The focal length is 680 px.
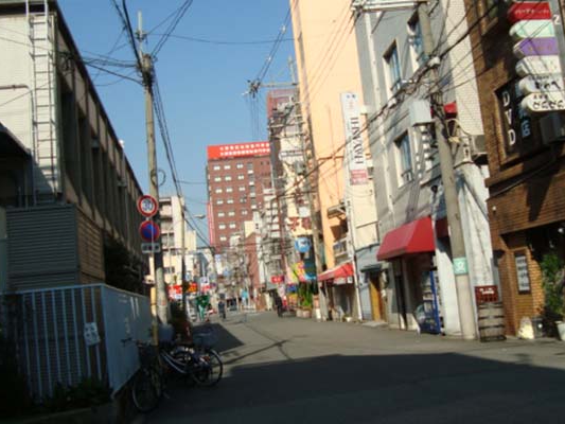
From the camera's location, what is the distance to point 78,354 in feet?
31.3

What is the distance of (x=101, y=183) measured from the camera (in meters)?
26.5

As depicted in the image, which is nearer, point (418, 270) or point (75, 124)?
point (75, 124)

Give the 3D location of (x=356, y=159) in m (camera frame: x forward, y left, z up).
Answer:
(30.58, -3.36, 2.37)

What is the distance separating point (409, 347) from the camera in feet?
57.1

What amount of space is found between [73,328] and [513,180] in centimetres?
1104

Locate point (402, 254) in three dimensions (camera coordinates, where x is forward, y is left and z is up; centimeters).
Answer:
(2278, -405, -145)

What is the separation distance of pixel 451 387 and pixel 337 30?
125 feet

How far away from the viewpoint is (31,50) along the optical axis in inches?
688

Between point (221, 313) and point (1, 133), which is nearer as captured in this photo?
point (1, 133)

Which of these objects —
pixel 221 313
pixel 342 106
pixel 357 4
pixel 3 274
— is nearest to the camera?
pixel 3 274

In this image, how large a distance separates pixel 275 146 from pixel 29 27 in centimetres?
6066

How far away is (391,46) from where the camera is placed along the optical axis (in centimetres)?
2525

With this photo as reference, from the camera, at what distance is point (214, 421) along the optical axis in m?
9.28

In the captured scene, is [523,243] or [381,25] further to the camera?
[381,25]

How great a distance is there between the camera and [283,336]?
28052mm

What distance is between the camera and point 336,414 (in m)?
8.51

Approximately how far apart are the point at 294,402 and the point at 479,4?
11.7 m

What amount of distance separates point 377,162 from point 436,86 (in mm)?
10996

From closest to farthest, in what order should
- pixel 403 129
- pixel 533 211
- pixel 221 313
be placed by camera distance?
pixel 533 211
pixel 403 129
pixel 221 313

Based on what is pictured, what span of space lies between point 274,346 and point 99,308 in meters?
13.8

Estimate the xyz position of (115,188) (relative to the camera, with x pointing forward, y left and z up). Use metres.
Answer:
(32.10, 7.83, 1.12)

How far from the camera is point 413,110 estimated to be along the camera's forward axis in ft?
58.4
